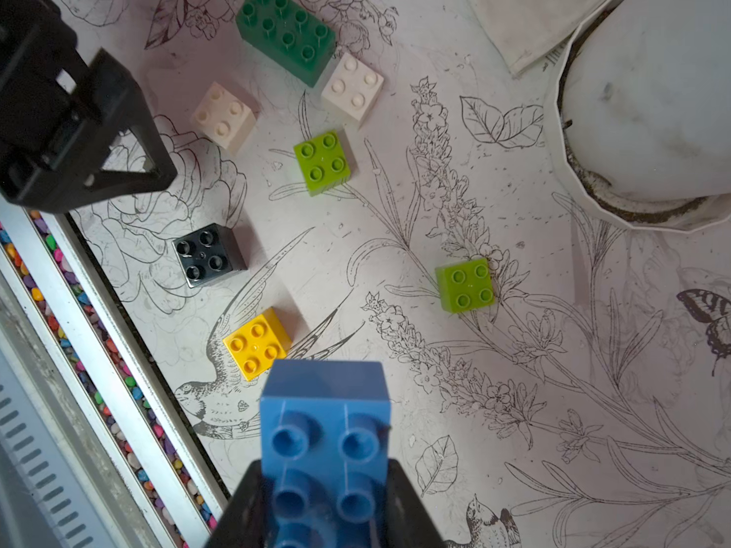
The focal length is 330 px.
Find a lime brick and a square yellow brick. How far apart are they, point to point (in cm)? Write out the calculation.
Lime brick: at (465, 282), depth ≈ 23.5 cm
Square yellow brick: at (257, 344), depth ≈ 22.1 cm
Gap across the image ≈ 14.8 cm
Depth gap = 23.5 - 22.1 = 1.4 cm
Distance = √(gap across the image² + depth gap²) = √(14.8² + 1.4²) = 14.9 cm
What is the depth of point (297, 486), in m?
0.08
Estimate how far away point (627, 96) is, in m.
0.19
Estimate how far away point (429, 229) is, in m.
0.25
